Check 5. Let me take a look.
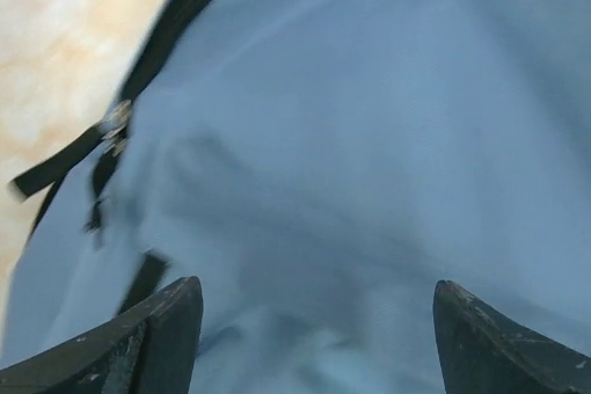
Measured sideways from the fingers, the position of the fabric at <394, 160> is 1.4 in right.
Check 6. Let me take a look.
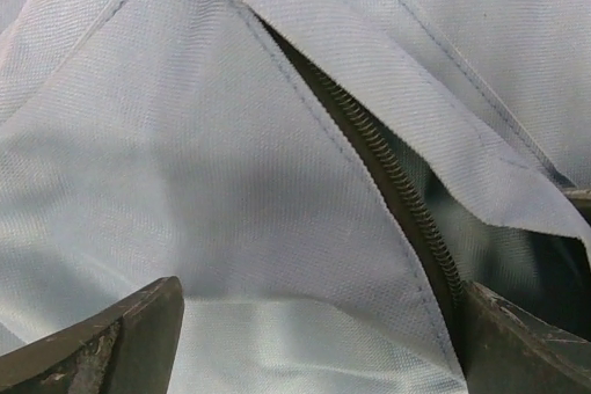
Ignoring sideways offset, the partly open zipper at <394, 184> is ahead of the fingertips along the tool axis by 0.9 in.
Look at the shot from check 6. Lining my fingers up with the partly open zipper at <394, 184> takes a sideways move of 0.9 in right.
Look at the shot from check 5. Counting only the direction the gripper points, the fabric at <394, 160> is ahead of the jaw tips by 3.6 in.
